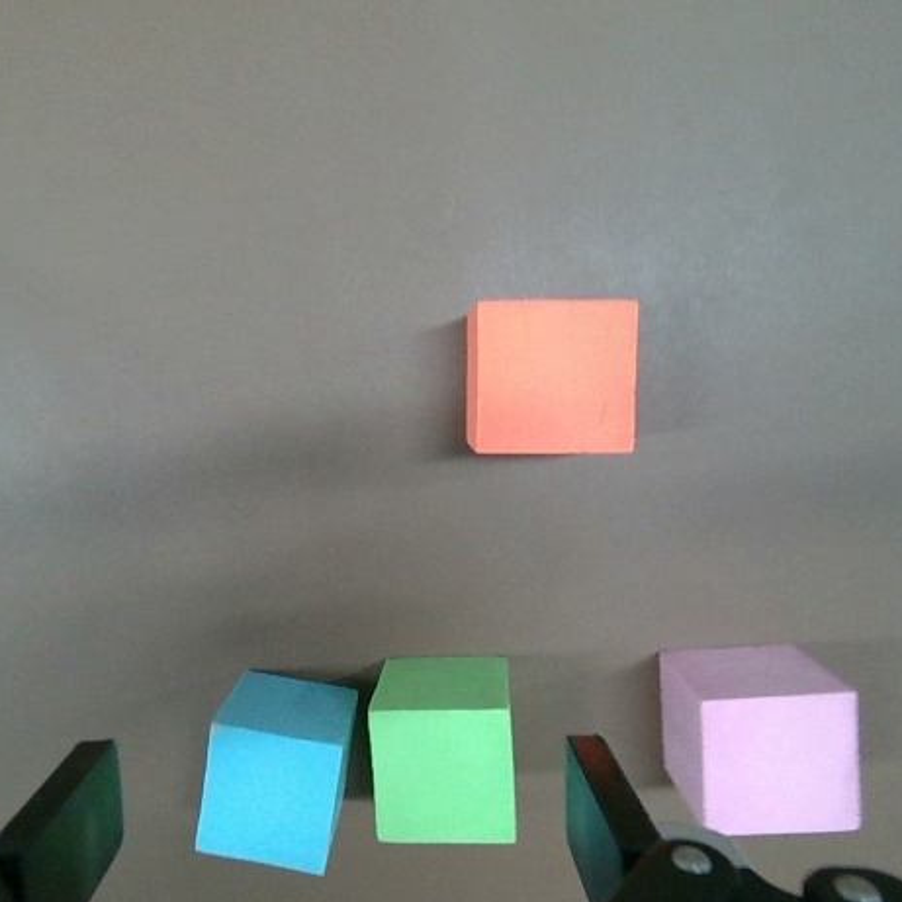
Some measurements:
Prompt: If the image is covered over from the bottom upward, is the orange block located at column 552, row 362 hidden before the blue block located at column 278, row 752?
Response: no

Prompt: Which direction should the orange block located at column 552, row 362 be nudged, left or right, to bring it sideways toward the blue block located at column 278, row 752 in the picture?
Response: left

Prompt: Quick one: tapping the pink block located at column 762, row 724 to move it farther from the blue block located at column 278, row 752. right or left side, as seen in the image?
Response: left

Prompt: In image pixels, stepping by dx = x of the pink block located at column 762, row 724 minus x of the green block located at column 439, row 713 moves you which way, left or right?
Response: right

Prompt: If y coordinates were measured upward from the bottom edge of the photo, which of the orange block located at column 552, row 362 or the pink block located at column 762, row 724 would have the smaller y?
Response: the pink block

